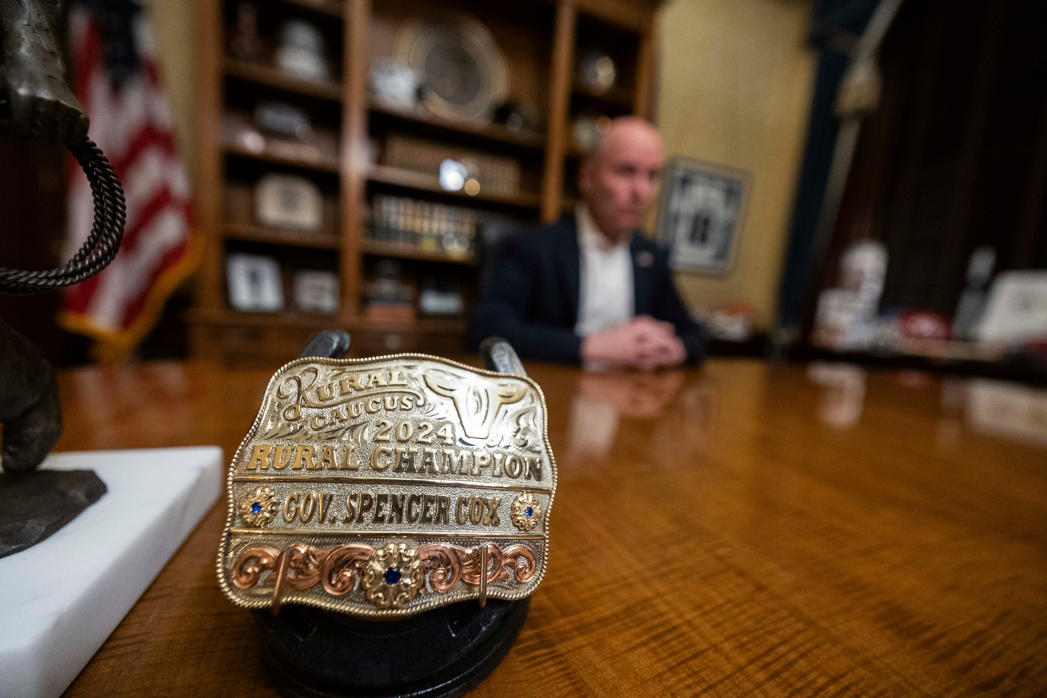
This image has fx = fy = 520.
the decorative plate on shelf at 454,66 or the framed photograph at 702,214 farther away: the framed photograph
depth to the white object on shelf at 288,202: 204 cm
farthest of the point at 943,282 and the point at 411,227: the point at 943,282
